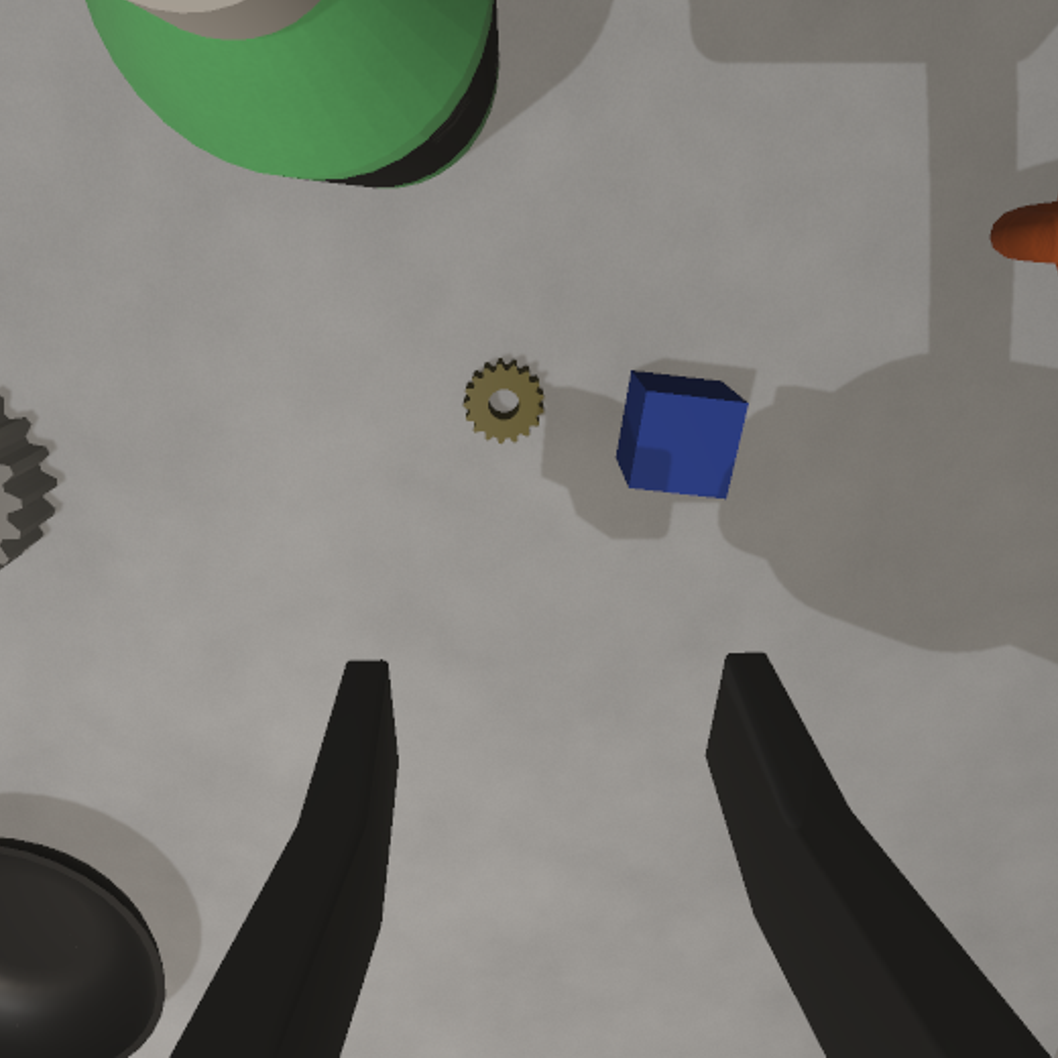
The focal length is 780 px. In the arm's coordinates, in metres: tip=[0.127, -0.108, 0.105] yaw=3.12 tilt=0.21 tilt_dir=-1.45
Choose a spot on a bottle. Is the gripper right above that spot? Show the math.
Bottle: at (310, 31)
Spot straight below the gripper: (532, 474)
Offset right in the picture: about -0.029 m
Offset up in the picture: about 0.090 m
Picture right, in the arm's axes = (cos(yaw), sin(yaw)) = (cos(3.12), sin(3.12)) = (-1.000, 0.022)
Picture up, in the arm's axes = (-sin(yaw), cos(yaw)) = (-0.022, -1.000)
Move = offset right * picture right + offset up * picture up = -0.029 * (-1.000, 0.022) + 0.090 * (-0.022, -1.000) = (0.027, -0.091) m
Target = tip + move = (0.127, -0.108) + (0.027, -0.091) = (0.154, -0.199) m
Distance to move = sqrt(0.027^2 + (-0.091)^2) = 0.095 m
Lined up (within 0.02 m)? 0.095 >= 0.02, so no
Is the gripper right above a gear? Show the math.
Gear: at (511, 418)
Spot straight below the gripper: (532, 474)
Offset right in the picture: about -0.005 m
Offset up in the picture: about 0.019 m
Picture right, in the arm's axes = (cos(yaw), sin(yaw)) = (cos(3.12), sin(3.12)) = (-1.000, 0.022)
Picture up, in the arm's axes = (-sin(yaw), cos(yaw)) = (-0.022, -1.000)
Move = offset right * picture right + offset up * picture up = -0.005 * (-1.000, 0.022) + 0.019 * (-0.022, -1.000) = (0.005, -0.019) m
Target = tip + move = (0.127, -0.108) + (0.005, -0.019) = (0.132, -0.127) m
Distance to move = sqrt(0.005^2 + (-0.019)^2) = 0.01965 m
Lined up (within 0.02 m)? 0.01965 < 0.02, so yes
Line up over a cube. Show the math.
Cube: at (680, 434)
Spot straight below the gripper: (532, 474)
Offset right in the picture: about 0.036 m
Offset up in the picture: about 0.019 m
Picture right, in the arm's axes = (cos(yaw), sin(yaw)) = (cos(3.12), sin(3.12)) = (-1.000, 0.022)
Picture up, in the arm's axes = (-sin(yaw), cos(yaw)) = (-0.022, -1.000)
Move = offset right * picture right + offset up * picture up = 0.036 * (-1.000, 0.022) + 0.019 * (-0.022, -1.000) = (-0.036, -0.018) m
Target = tip + move = (0.127, -0.108) + (-0.036, -0.018) = (0.091, -0.126) m
Distance to move = sqrt((-0.036)^2 + (-0.018)^2) = 0.040 m
Lined up to begin with (within 0.02 m)? 0.040 >= 0.02, so no
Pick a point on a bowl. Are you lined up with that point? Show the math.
Bowl: at (37, 955)
Spot straight below the gripper: (532, 474)
Offset right in the picture: about -0.177 m
Offset up in the picture: about -0.183 m
Picture right, in the arm's axes = (cos(yaw), sin(yaw)) = (cos(3.12), sin(3.12)) = (-1.000, 0.022)
Picture up, in the arm's axes = (-sin(yaw), cos(yaw)) = (-0.022, -1.000)
Move = offset right * picture right + offset up * picture up = -0.177 * (-1.000, 0.022) + (-0.183) * (-0.022, -1.000) = (0.181, 0.179) m
Target = tip + move = (0.127, -0.108) + (0.181, 0.179) = (0.308, 0.071) m
Distance to move = sqrt(0.181^2 + 0.179^2) = 0.255 m
Lined up (within 0.02 m)? 0.255 >= 0.02, so no
